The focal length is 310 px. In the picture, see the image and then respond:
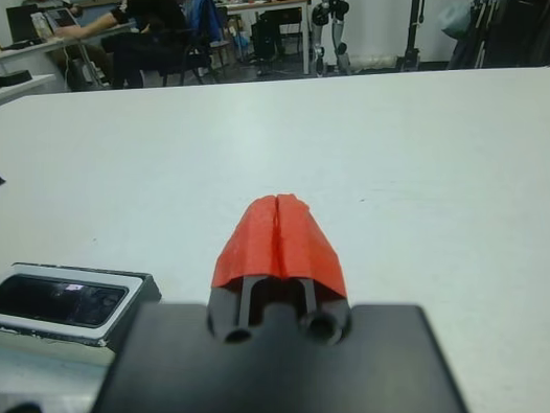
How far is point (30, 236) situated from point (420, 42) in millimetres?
3204

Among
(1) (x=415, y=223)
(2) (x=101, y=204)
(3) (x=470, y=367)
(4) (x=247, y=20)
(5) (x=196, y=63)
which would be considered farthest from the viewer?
(4) (x=247, y=20)

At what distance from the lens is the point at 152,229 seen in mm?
264

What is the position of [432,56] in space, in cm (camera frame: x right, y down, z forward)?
(134.9, -127.6, 278.1)

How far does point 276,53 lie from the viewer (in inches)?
136.93

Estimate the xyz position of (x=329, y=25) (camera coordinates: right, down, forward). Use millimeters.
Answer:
(456, -1494, 2718)

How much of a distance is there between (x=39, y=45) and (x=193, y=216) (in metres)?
2.787

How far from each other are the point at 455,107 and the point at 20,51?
2.716 m

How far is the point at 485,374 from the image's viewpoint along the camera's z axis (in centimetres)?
12.9

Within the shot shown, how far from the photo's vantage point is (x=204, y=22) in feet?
8.443

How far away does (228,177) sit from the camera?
1.098 ft

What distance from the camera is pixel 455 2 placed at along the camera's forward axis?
8.334 ft

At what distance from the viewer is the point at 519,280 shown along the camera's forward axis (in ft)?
0.564

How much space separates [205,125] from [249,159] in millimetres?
160

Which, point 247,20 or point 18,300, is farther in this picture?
point 247,20

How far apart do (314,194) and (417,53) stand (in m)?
2.791

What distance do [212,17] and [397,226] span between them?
2865mm

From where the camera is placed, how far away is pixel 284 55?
3.558m

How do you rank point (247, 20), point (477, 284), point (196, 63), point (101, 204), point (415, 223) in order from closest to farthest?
point (477, 284) → point (415, 223) → point (101, 204) → point (196, 63) → point (247, 20)

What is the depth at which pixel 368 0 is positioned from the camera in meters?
2.736

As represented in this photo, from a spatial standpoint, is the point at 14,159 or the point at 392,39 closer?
the point at 14,159

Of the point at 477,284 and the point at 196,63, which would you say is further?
the point at 196,63

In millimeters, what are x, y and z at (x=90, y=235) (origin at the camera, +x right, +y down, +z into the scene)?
(-158, 25, 266)
